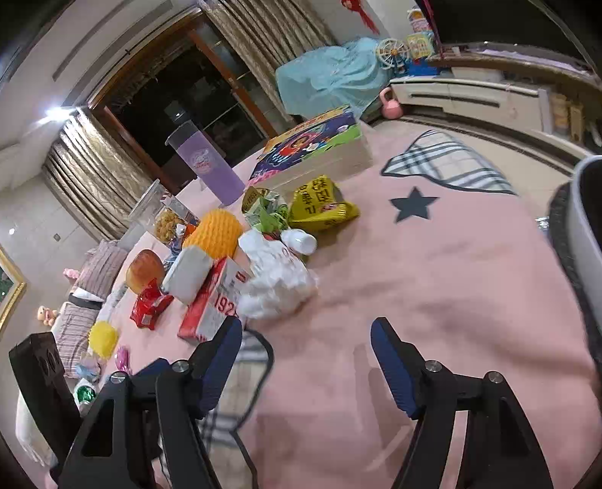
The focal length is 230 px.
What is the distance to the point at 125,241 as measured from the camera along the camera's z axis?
2047 millimetres

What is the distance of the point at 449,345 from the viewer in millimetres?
102

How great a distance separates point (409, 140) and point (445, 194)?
139mm

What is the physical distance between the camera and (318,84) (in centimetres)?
151.2

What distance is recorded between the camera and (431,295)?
0.129 metres

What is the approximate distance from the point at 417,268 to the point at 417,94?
1.606 m

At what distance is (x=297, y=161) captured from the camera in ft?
0.932

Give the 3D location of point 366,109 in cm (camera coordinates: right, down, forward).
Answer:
(47.4, -100.1, 147.1)

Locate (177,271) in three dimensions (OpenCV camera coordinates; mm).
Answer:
(-107, 22, 181)

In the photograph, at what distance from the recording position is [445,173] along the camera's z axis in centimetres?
18.8

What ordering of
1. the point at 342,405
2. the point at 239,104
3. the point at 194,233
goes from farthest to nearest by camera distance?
the point at 239,104
the point at 194,233
the point at 342,405

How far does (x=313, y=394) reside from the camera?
126 mm

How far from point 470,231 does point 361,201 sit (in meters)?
0.116

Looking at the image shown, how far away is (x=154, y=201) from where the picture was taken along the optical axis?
1.266 feet

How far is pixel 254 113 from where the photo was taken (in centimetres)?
226.4

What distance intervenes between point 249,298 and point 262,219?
6.6cm

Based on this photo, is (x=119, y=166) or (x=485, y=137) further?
(x=119, y=166)

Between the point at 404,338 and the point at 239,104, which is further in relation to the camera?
the point at 239,104

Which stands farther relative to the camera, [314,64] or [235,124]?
[235,124]

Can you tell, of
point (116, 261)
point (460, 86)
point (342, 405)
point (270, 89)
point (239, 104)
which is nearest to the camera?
point (342, 405)

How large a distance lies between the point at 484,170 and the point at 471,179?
22mm

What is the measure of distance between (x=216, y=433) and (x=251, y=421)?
0.135 feet

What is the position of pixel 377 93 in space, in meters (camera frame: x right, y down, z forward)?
(0.547, -1.115, 1.391)
